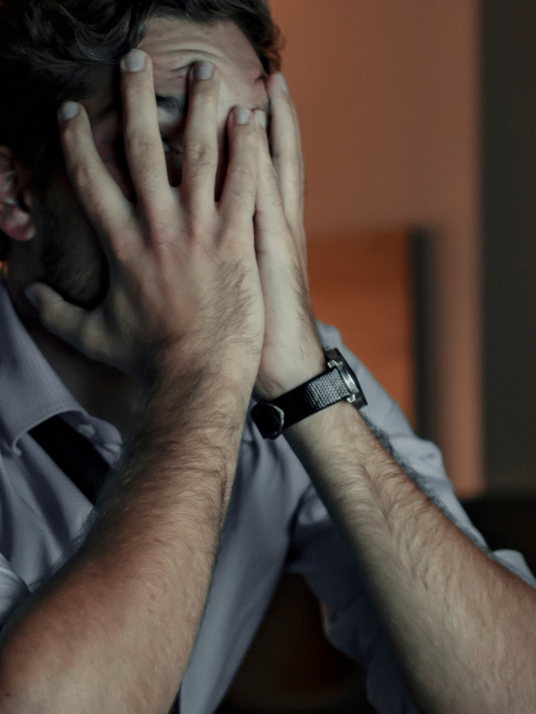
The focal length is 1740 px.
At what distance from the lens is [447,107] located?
349 cm

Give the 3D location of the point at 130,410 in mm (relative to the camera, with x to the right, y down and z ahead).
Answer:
(-110, 43, 1395)

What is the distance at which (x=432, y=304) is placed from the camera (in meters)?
3.51

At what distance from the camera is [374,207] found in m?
3.62

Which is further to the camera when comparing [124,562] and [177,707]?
[177,707]

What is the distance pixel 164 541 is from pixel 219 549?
0.21 meters

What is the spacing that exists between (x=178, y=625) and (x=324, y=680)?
0.72 m

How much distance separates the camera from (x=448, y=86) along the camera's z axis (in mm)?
3490

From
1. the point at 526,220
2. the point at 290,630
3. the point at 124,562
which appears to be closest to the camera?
the point at 124,562

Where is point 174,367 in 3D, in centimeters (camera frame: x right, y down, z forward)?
(-7, 1, 123)

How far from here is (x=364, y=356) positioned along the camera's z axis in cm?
359

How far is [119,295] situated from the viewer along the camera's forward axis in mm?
1286

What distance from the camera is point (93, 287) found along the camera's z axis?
4.42 feet

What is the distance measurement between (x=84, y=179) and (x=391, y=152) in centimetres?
232

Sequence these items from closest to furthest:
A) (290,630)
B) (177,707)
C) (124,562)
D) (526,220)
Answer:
(124,562)
(177,707)
(290,630)
(526,220)

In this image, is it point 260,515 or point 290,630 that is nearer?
point 260,515

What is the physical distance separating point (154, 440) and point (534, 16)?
2531 millimetres

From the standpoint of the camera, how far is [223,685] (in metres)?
1.44

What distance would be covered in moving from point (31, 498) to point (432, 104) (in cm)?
235

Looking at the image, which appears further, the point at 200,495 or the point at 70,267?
the point at 70,267

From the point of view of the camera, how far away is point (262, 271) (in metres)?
1.34

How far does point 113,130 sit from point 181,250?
0.13 m

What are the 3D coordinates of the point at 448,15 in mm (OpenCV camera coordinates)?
(352, -668, 3493)
